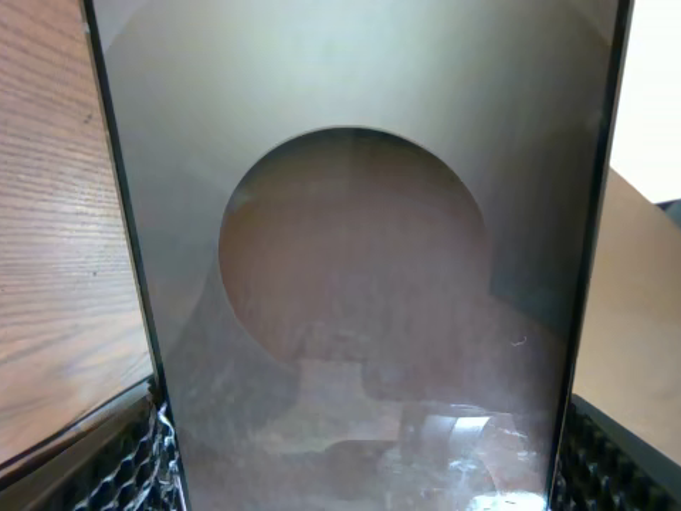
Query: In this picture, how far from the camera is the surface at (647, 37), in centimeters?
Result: 52.0
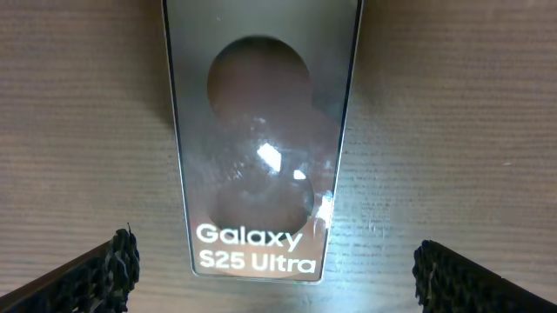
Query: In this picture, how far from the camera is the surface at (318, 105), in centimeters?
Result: 12.3
